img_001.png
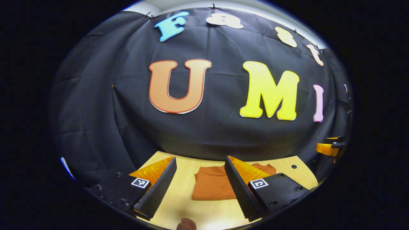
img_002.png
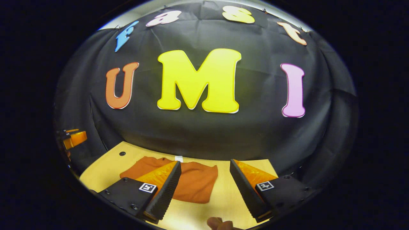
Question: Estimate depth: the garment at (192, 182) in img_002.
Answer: ~381 millimetres

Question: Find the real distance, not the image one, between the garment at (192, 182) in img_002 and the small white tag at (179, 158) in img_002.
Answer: ~222 millimetres

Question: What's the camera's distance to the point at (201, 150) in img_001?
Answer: ~570 millimetres

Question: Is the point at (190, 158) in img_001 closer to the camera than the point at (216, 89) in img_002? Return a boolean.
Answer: false

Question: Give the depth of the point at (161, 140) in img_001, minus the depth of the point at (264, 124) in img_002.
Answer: 150 millimetres

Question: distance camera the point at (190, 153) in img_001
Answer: ~590 millimetres

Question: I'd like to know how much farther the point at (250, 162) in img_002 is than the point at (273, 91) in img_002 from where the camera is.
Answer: ~177 millimetres

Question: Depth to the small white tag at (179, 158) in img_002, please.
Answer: ~572 millimetres

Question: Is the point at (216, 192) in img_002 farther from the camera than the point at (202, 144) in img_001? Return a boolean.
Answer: false

